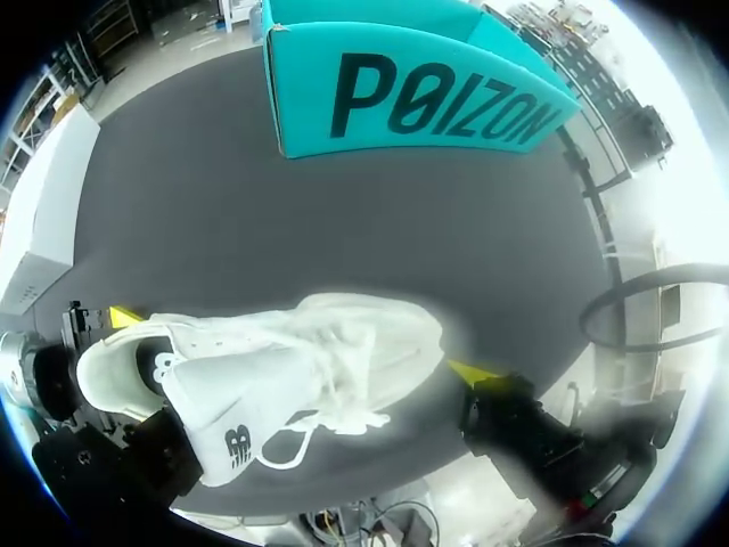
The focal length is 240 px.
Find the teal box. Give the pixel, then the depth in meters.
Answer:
(422, 86), 0.158 meters

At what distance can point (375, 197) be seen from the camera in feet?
0.788

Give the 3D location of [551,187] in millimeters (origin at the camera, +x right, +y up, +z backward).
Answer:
(352, 160, -306)

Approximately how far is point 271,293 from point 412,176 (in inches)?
7.73

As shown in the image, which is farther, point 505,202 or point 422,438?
point 505,202

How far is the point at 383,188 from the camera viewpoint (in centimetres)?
24.3

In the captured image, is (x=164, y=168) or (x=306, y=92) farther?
(x=164, y=168)

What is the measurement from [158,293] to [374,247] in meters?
0.232

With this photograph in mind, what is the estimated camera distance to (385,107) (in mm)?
183

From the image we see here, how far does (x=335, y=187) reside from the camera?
0.235 meters

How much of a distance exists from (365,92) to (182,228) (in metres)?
0.221

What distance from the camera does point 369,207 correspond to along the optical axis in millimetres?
237

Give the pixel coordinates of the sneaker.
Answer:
(285, 364)

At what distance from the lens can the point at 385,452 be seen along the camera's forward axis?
204 mm

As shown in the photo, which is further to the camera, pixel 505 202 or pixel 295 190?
pixel 505 202

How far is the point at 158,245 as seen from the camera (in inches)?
7.65

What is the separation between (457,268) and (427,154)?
0.473ft

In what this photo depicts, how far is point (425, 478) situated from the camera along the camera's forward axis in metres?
0.206

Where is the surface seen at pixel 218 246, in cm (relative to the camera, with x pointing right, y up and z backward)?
(-13.6, 2.9, -20.7)
